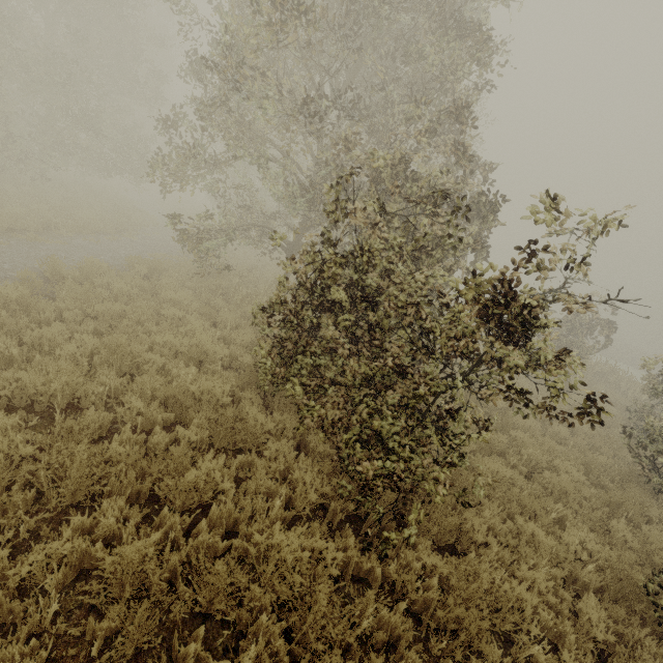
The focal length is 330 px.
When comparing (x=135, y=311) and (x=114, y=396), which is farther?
(x=135, y=311)

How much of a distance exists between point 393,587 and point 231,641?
1.84 metres

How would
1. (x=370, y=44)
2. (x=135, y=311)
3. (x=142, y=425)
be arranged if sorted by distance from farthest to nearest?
(x=370, y=44) > (x=135, y=311) > (x=142, y=425)

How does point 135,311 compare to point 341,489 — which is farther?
point 135,311

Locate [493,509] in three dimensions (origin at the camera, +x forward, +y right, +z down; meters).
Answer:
(5.55, 2.71, 2.97)

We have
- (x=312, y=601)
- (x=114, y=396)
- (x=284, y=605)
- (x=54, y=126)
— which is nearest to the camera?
(x=312, y=601)

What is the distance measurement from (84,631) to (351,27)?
1092 cm

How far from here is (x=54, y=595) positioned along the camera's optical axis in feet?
8.54

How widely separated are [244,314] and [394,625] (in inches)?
322

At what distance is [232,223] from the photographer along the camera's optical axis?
11.5m

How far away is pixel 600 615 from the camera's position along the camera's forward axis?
4.27 m

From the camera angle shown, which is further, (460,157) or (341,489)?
(460,157)

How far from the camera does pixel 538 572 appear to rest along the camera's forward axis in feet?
14.6

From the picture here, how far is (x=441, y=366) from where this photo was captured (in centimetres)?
1203

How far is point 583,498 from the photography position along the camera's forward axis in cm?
705

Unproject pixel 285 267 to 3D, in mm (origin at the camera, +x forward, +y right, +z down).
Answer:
(4738, -659, -911)

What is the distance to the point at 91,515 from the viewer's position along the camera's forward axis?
3.36 m

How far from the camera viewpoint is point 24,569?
8.67ft

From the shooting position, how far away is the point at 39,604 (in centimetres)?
283

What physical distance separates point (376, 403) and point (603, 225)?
110 inches

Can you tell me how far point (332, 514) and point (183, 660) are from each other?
7.31 ft

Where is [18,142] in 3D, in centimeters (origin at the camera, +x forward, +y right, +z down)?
(1438, -1359, -820)
